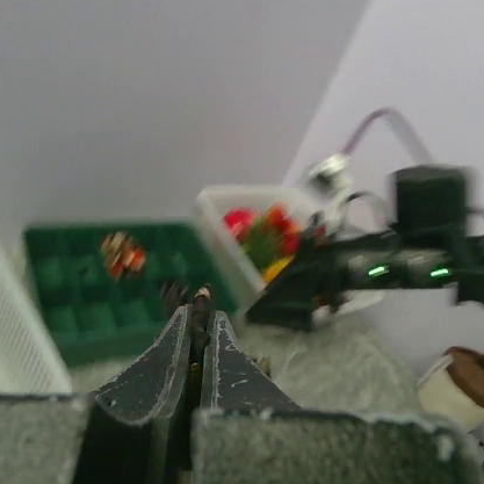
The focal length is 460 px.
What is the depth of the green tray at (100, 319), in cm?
76.2
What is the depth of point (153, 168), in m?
0.836
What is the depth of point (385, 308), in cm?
94.4
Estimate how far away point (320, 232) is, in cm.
45.2
